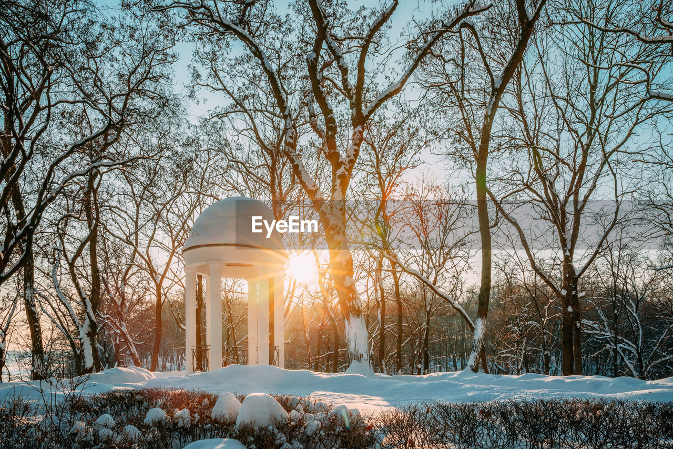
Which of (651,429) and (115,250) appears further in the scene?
(115,250)

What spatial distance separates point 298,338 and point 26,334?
25.7m

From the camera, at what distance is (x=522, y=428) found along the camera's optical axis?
415 cm

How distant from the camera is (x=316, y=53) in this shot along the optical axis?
1302cm

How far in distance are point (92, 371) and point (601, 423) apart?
18.0 metres

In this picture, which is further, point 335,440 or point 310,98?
point 310,98

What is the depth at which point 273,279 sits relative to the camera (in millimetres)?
16047

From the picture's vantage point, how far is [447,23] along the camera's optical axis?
521 inches

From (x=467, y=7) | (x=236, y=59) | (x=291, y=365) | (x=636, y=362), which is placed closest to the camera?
(x=467, y=7)

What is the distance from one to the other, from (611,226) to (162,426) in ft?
56.1

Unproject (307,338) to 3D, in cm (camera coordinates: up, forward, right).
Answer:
(-708, 2681, -179)

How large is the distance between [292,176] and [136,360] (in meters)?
12.6

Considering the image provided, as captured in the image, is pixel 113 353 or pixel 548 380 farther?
pixel 113 353

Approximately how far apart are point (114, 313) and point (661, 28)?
27.0m

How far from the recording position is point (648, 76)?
1066cm

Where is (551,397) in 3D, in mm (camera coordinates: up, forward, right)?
(-2638, 6582, 3293)

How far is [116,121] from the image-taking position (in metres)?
14.2

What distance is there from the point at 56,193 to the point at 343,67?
9217mm

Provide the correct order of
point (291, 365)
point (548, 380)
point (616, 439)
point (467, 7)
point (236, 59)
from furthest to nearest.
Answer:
point (291, 365), point (236, 59), point (467, 7), point (548, 380), point (616, 439)

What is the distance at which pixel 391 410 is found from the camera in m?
5.37

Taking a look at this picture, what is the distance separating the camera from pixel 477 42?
14.1m

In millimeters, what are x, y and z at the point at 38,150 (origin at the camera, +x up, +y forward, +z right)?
(2435, 14133, -9783)

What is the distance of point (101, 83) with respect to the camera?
46.0 ft
